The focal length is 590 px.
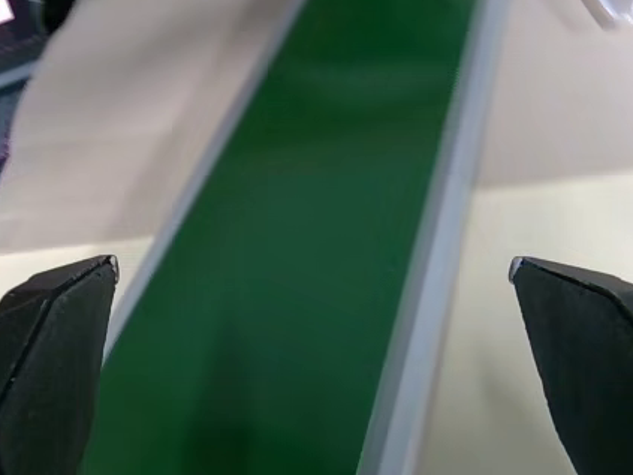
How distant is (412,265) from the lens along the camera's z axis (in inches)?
6.02

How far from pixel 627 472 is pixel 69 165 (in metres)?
0.323

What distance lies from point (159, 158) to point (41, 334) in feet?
0.858

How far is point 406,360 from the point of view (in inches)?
5.35

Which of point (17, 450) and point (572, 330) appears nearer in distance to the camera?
point (17, 450)

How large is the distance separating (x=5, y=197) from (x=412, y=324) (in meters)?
0.278

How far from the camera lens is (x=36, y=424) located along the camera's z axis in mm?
67

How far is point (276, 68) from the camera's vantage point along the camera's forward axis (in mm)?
231

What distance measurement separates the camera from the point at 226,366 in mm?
142

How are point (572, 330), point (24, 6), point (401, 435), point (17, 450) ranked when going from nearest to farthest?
point (17, 450) < point (572, 330) < point (401, 435) < point (24, 6)

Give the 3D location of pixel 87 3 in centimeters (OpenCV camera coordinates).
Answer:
(-18.1, -18.6, 45.7)

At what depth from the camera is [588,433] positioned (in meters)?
0.085

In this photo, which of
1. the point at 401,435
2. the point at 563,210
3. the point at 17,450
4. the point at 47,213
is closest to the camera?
the point at 17,450

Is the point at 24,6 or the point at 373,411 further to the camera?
the point at 24,6

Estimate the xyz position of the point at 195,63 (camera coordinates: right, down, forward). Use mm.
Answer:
(-76, -109, 368)

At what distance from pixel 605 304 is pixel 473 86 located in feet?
0.430

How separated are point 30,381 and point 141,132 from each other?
29.0cm

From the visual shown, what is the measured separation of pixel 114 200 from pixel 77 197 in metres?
0.025

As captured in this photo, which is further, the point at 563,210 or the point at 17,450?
the point at 563,210

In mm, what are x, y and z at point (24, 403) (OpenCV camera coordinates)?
(-33, 19, 64)

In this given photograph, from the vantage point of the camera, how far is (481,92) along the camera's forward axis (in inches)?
7.80

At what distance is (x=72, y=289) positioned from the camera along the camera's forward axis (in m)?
0.082

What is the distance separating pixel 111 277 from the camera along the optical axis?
0.335ft
